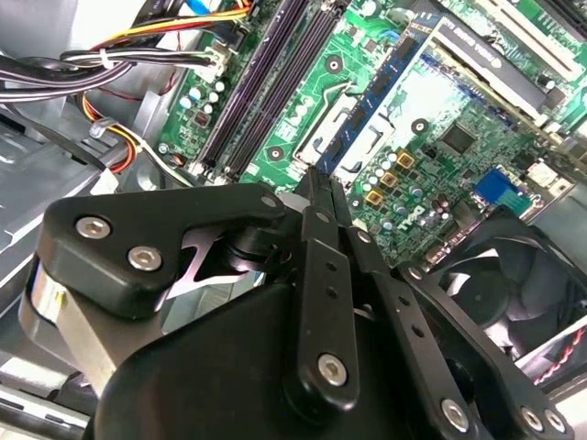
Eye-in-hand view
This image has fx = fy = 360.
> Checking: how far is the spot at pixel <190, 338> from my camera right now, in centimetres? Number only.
6.5
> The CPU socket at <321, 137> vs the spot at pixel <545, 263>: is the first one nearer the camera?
No.
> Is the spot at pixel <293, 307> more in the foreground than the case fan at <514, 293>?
Yes.
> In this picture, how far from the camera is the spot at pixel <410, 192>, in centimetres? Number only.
28.4
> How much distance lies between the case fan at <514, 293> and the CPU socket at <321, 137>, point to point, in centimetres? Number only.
15.5
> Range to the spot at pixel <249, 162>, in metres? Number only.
0.279
